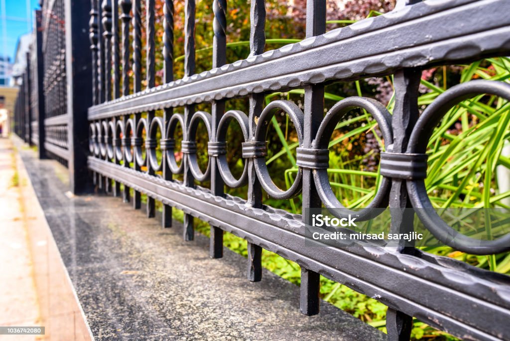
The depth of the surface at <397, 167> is 0.53 m.
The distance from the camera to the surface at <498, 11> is 0.50 m.
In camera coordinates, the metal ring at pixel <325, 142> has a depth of 0.56 m.
